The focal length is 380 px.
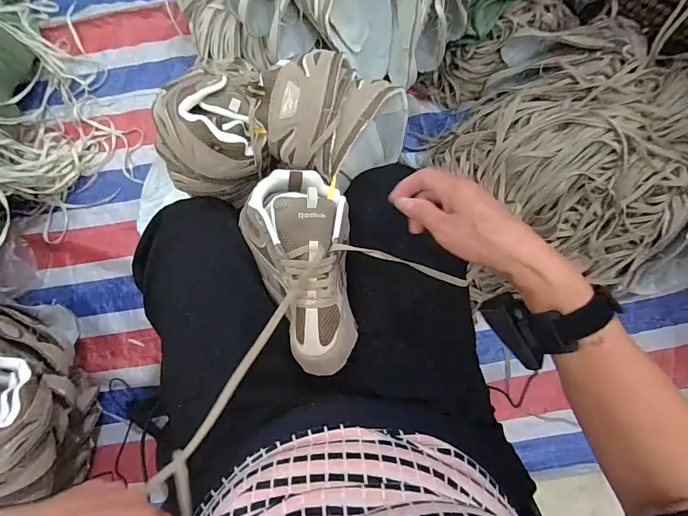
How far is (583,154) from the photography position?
1.921 feet

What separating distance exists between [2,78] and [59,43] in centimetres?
18.1

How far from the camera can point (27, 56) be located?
0.713m

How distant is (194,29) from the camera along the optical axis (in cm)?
75.1

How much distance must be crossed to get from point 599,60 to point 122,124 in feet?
2.968

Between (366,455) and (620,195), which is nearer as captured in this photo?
(366,455)

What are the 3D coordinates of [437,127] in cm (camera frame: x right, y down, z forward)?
(18.2, -26.3, 80.5)

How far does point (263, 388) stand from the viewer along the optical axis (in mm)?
434

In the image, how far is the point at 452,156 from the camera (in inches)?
25.82

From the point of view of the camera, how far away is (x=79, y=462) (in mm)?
641

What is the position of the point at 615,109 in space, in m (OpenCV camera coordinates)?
(0.383, -0.212, 0.598)

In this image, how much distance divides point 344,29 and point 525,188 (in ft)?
1.348

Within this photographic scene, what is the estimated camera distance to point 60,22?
79.5 centimetres

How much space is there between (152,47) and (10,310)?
602 millimetres

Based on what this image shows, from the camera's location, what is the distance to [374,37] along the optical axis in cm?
72.9

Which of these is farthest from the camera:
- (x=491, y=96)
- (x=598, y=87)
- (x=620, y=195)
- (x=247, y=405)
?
(x=491, y=96)

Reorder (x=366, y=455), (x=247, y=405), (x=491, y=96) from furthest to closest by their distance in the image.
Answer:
(x=491, y=96), (x=247, y=405), (x=366, y=455)

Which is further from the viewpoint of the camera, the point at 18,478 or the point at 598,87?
the point at 598,87

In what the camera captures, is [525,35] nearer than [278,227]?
No

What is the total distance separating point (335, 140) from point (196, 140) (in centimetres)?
15.9

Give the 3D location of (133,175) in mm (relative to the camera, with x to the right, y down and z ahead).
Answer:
(-457, -177, 791)

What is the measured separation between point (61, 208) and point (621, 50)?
42.50 inches

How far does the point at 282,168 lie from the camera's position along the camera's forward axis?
18.45 inches
